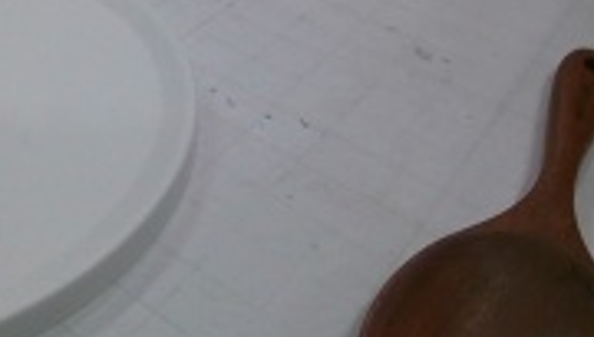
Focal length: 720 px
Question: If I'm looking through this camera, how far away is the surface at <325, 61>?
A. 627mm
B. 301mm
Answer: B

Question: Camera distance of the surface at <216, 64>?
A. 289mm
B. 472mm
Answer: A

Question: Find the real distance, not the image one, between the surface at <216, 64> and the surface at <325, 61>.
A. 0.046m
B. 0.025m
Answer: A

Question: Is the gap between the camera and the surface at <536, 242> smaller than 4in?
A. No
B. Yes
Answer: A

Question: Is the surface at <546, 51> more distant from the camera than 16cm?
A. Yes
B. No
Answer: A

